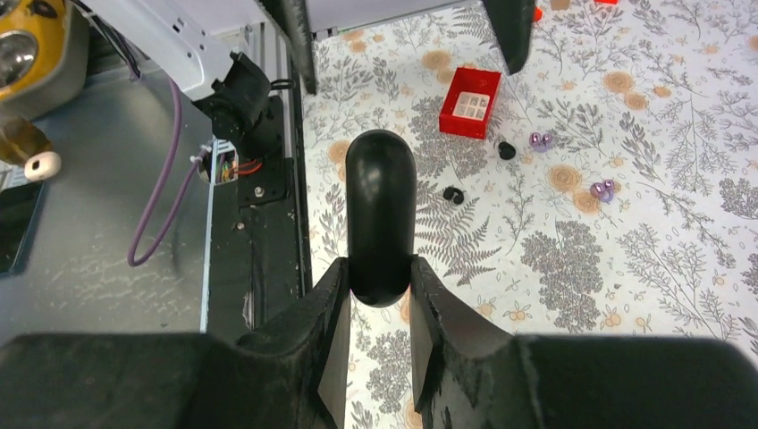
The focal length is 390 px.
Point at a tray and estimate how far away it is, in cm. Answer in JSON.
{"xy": [471, 101], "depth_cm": 56.4}
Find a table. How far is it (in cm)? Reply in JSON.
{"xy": [679, 268], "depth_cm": 41.6}
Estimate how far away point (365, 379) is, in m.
0.418
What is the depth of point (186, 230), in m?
0.543
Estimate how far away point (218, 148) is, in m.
0.607
